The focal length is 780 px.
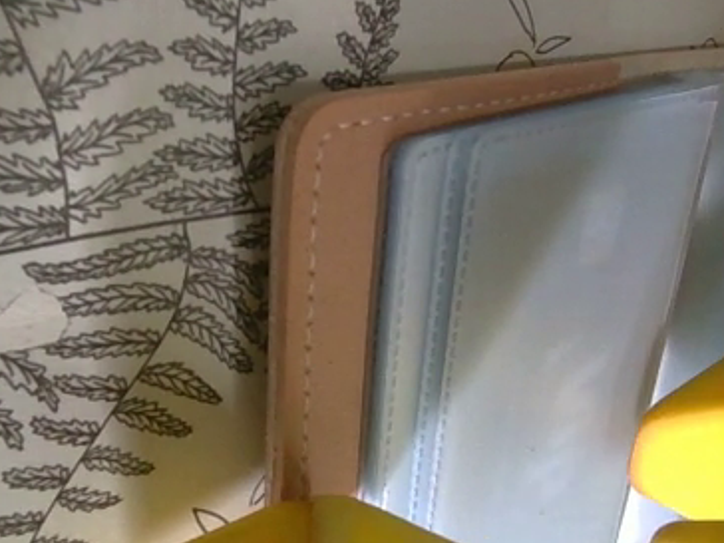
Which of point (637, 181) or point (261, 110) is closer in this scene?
point (261, 110)

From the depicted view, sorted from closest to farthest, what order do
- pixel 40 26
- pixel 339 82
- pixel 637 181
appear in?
1. pixel 40 26
2. pixel 339 82
3. pixel 637 181

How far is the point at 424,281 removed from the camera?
0.294 ft

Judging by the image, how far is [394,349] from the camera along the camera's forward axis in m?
0.091

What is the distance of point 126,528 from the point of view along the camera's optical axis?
0.084 metres

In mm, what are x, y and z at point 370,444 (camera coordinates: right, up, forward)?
(1, -21, 96)

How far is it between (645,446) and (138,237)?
95mm

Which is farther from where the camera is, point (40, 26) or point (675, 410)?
point (675, 410)

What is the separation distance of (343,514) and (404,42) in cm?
5.3

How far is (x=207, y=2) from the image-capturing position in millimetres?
69

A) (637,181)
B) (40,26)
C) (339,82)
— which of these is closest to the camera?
(40,26)

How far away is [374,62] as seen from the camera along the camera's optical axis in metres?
0.085

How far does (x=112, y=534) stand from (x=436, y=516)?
1.80 inches

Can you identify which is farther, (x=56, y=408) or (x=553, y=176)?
(x=553, y=176)

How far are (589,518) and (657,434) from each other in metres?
0.021

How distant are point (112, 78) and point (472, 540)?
0.085m

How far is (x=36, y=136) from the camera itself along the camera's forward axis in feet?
0.206

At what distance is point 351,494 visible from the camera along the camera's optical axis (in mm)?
98

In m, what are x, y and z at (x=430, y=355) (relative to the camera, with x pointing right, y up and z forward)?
(0.008, -0.010, 0.095)

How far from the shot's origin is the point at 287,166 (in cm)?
7.6

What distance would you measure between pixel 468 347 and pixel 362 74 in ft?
0.121

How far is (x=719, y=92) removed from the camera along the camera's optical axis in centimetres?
11.7

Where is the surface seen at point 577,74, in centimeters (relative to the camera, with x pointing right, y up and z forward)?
(2.8, 2.6, 10.3)
